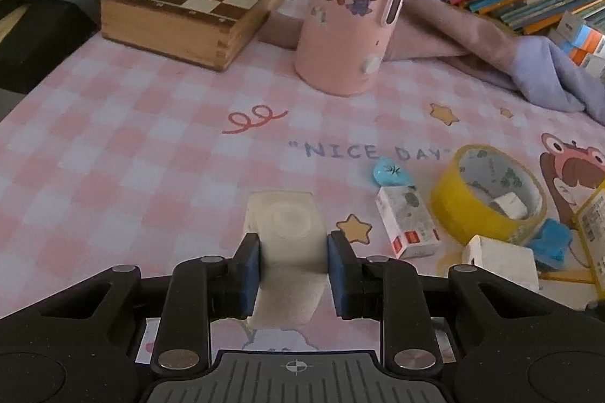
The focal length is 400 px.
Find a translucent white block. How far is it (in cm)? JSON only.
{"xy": [286, 219], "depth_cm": 14.5}
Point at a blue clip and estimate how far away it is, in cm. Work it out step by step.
Position in the image: (387, 172)
Edge pixels: (372, 171), (407, 171)
Size in pixels = 407 - 372 = 35 px
True size: about 2.9 cm
Distance = focal length * true size / size in pixels = 400 * 2.9 / 35 = 33.1 cm
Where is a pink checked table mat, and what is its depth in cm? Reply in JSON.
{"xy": [108, 138], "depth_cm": 29.0}
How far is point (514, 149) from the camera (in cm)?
40.6
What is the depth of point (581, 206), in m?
0.361
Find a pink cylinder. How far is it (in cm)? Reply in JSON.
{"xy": [356, 9], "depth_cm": 33.7}
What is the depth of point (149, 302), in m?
0.089
